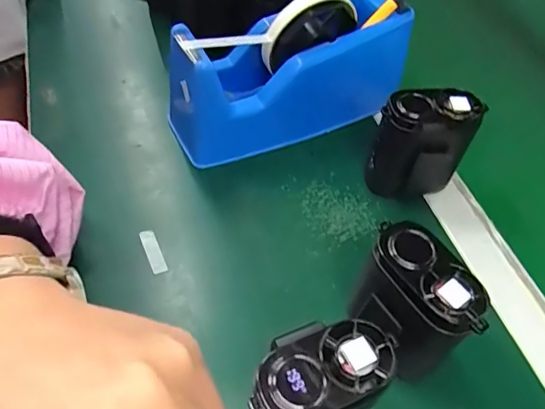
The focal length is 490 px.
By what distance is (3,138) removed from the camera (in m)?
0.264

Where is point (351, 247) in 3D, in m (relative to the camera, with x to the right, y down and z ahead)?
(0.059, 0.032, 0.365)

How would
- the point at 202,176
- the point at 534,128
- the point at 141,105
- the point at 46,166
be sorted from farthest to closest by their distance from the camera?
the point at 534,128 → the point at 141,105 → the point at 202,176 → the point at 46,166

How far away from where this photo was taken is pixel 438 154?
35.3 centimetres

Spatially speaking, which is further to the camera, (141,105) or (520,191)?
(520,191)

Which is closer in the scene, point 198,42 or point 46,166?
point 46,166

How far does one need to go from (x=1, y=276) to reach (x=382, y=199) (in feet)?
0.915

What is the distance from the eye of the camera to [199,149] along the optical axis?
390 millimetres

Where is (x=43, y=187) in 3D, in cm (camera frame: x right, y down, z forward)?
(-13.0, -1.0, 27.4)

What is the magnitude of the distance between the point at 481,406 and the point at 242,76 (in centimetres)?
30.8

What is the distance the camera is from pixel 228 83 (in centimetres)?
42.6

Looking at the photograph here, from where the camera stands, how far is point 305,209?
38.0cm

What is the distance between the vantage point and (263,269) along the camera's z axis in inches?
14.05

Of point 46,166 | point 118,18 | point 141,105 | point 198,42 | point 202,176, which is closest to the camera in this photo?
point 46,166

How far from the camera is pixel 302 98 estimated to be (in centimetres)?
39.8

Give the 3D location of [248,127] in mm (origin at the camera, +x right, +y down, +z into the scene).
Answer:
(-19, -62, 389)

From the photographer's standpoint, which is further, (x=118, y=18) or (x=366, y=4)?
(x=118, y=18)

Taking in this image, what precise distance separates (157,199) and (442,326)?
9.09 inches

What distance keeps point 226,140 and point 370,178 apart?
0.393 ft

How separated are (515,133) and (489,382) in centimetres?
44.6

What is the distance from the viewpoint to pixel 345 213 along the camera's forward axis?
1.256 feet

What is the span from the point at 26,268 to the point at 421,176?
0.919 ft

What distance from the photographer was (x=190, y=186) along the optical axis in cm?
39.3
